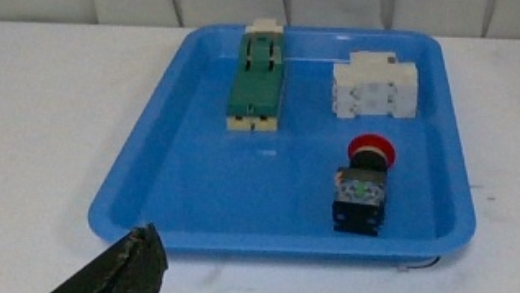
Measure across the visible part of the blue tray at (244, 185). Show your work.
Real span ~ 26.3 cm
Edge pixels: (131, 133), (462, 152)
Span in pixels = sqrt((462 - 131)**2 + (152 - 133)**2) = 332 px
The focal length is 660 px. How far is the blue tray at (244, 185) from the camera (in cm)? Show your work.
Distance = focal length * real span / span in pixels = 660 * 26.3 / 332 = 52.3 cm
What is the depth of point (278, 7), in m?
0.729
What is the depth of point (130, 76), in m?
0.662
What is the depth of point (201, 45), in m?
0.679
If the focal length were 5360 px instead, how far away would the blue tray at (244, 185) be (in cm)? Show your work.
Distance = focal length * real span / span in pixels = 5360 * 26.3 / 332 = 424.6 cm
